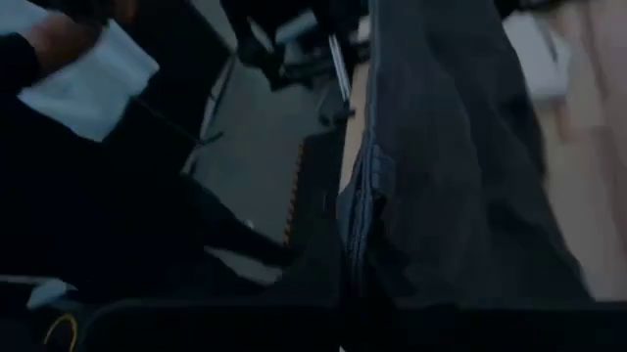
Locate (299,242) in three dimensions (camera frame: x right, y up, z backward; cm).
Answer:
(-8.4, -36.4, -180.2)

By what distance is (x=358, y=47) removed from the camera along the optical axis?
852 mm

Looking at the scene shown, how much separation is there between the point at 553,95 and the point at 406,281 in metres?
0.64

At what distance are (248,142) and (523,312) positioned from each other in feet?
8.30

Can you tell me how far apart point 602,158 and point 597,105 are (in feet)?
0.34

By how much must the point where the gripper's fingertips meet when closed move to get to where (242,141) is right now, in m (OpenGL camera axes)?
(-0.580, 0.307, -2.427)

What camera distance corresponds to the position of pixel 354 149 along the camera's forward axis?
0.75m

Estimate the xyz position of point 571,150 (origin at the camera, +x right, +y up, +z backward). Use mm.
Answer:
(420, 45, -514)

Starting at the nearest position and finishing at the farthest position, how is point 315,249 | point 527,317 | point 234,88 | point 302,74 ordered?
point 527,317 < point 315,249 < point 302,74 < point 234,88

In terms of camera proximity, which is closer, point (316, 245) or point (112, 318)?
point (112, 318)

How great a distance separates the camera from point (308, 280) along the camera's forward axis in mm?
65

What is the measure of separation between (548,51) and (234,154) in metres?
2.20

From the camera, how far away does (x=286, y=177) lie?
210.4 centimetres

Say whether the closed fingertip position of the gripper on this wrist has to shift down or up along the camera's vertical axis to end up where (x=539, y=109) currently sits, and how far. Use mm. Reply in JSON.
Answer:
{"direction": "up", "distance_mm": 143}

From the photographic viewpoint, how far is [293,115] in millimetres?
2356

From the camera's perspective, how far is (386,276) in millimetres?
68

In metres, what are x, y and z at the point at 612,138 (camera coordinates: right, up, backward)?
(0.466, 0.061, -0.493)

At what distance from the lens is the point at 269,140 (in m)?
2.36

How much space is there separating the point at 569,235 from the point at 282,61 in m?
0.80

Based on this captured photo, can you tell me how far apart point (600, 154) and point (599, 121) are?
0.204 feet

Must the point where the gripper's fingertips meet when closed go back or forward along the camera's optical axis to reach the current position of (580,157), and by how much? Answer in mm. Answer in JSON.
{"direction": "forward", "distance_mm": 394}

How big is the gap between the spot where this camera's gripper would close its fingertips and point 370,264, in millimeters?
34

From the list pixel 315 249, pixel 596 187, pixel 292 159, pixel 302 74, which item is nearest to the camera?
pixel 315 249

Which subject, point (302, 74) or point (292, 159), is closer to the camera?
point (302, 74)

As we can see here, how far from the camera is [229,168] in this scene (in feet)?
8.06

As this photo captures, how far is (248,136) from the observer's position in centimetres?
252.5
